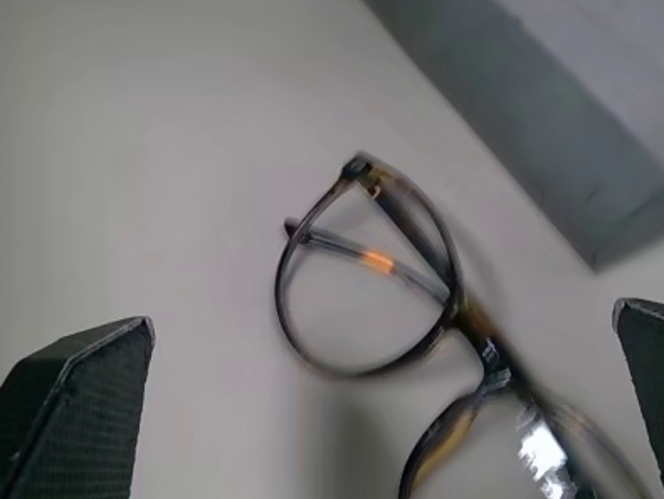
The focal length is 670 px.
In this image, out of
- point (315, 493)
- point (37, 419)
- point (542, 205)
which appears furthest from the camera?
point (542, 205)

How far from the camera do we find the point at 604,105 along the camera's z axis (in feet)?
0.623

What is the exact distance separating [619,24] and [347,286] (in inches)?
5.05

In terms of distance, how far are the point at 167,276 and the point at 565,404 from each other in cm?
9.7

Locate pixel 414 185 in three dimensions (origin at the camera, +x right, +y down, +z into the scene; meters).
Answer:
(0.021, -0.017, 0.177)

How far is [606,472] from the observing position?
0.426ft

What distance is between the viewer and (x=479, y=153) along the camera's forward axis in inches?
7.18

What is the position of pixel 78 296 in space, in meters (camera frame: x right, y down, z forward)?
(-0.062, 0.012, 0.160)

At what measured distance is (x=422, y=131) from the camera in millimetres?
189

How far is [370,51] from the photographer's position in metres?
0.212

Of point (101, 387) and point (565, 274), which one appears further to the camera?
point (565, 274)

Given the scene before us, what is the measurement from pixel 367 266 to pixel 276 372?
0.116ft

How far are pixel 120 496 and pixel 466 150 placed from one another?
5.24 inches

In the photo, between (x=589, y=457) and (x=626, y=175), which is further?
(x=626, y=175)

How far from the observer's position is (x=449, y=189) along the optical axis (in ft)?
0.577

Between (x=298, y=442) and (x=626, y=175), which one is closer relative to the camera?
(x=298, y=442)

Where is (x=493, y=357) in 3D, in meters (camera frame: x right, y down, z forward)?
(0.035, 0.024, 0.146)

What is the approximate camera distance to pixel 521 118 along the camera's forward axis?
0.617ft

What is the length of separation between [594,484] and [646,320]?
5.0 centimetres

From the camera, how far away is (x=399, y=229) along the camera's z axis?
169 mm

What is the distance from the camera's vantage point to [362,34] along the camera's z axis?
217mm

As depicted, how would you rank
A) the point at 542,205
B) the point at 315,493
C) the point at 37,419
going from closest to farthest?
the point at 37,419 < the point at 315,493 < the point at 542,205
